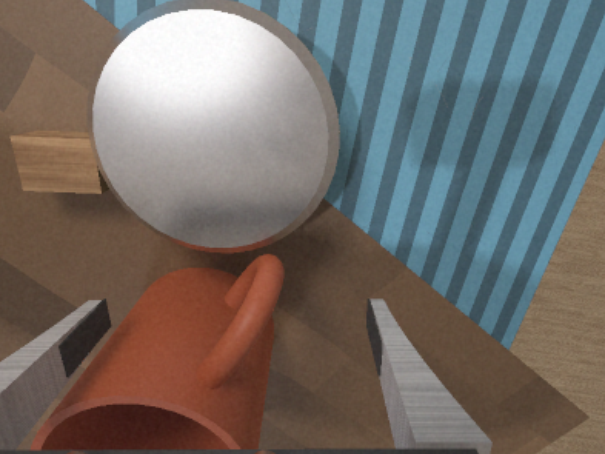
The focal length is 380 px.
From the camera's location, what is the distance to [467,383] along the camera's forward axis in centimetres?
20.6

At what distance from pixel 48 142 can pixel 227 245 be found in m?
0.08

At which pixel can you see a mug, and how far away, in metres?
(174,370), 0.122 metres

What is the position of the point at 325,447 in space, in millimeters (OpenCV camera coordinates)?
(14, 130, 225)

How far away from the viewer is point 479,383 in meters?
0.21

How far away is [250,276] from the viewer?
15.4cm

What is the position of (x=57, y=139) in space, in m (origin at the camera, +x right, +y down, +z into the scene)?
(-0.092, -0.033, 0.145)

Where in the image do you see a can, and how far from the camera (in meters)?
[213, 125], 0.123 meters

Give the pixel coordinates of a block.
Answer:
(57, 162)

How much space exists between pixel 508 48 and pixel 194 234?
0.14m

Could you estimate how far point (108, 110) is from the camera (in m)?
0.12

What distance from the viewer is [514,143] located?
0.16 m

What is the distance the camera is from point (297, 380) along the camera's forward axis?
207 millimetres

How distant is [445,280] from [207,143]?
128mm

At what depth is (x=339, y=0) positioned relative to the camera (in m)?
0.14

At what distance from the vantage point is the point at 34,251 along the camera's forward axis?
18.1cm
